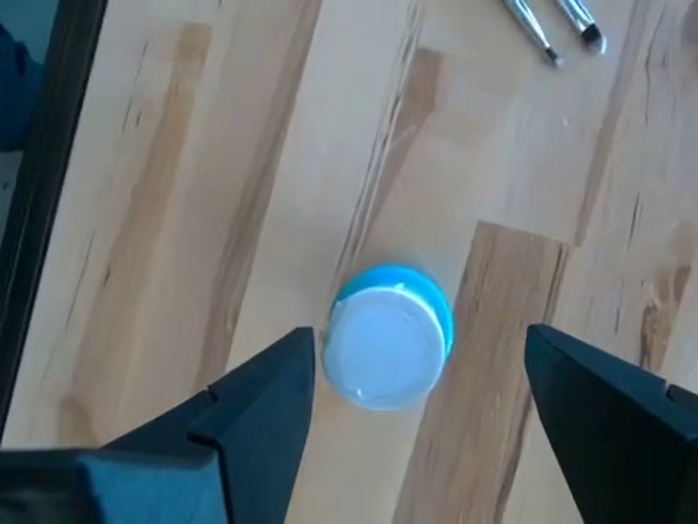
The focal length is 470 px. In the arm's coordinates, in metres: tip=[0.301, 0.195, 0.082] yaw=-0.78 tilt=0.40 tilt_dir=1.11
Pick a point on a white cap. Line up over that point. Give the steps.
White cap: pixel (386, 344)
Where the gripper would land: (430, 341)
Offset right in the picture: about -0.009 m
Offset up in the picture: about 0.001 m
Picture right, in the arm's axes = (cos(yaw), sin(yaw)) = (cos(-0.78), sin(-0.78)) = (0.711, -0.703)
Picture up, in the arm's axes = (-sin(yaw), cos(yaw)) = (0.703, 0.711)
Move = offset right * picture right + offset up * picture up = -0.009 * (0.711, -0.703) + 0.001 * (0.703, 0.711) = (-0.006, 0.007) m
New position = tip + move = (0.301, 0.195) + (-0.006, 0.007) = (0.295, 0.202) m
Length of the move = sqrt((-0.006)^2 + 0.007^2) = 0.009 m
Lined up before moving (within 0.02 m)? 0.009 < 0.02, so yes
